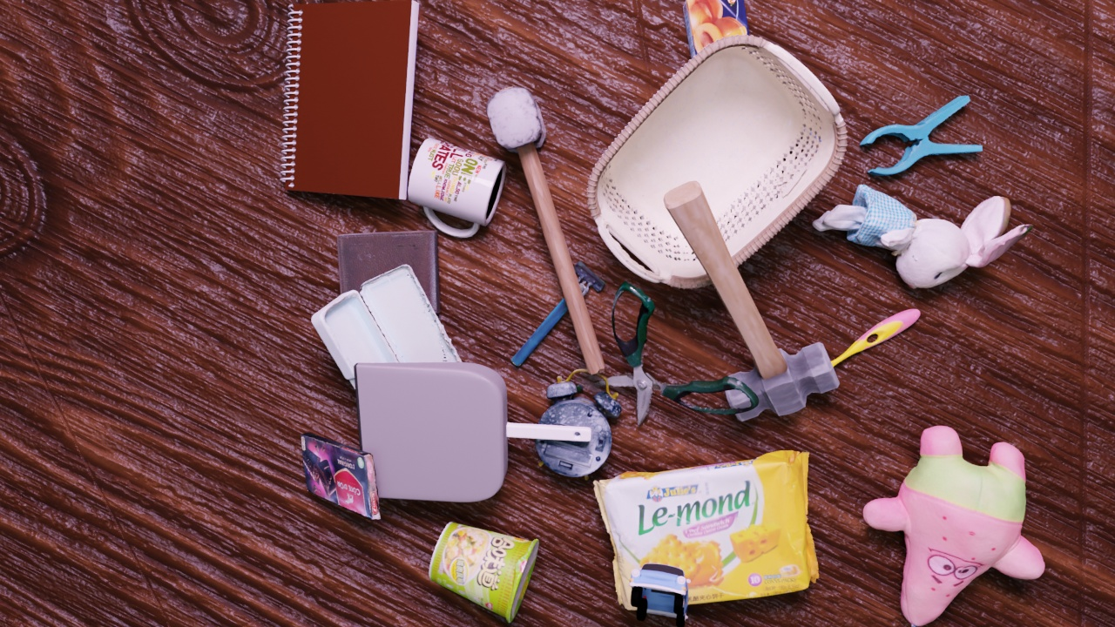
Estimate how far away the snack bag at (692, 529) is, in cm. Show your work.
Opposite edges: (607, 532), (808, 504)
Actual span across the view ≈ 23.5 cm
Span in the image = sqrt((808 - 607)^2 + (532 - 504)^2) = 203 px
Focal length ≈ 800 px
Depth = focal length * actual span / span in the image = 800 * 23.5 / 203 = 92.6 cm
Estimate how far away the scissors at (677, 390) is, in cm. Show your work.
Opposite edges: (617, 289), (750, 409)
Actual span across the view ≈ 19.6 cm
Span in the image = sqrt((750 - 617)^2 + (409 - 289)^2) = 179 px
Depth = focal length * actual span / span in the image = 800 * 19.6 / 179 = 87.6 cm
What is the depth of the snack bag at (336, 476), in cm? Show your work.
Opposite edges: (302, 434), (379, 519)
Actual span across the view ≈ 13.3 cm
Span in the image = sqrt((379 - 302)^2 + (519 - 434)^2) = 115 px
Depth = focal length * actual span / span in the image = 800 * 13.3 / 115 = 92.5 cm
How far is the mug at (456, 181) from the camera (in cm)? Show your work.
Opposite edges: (409, 174), (498, 203)
Actual span across the view ≈ 10.7 cm
Span in the image = sqrt((498 - 409)^2 + (203 - 174)^2) = 94 px
Depth = focal length * actual span / span in the image = 800 * 10.7 / 94 = 91.1 cm
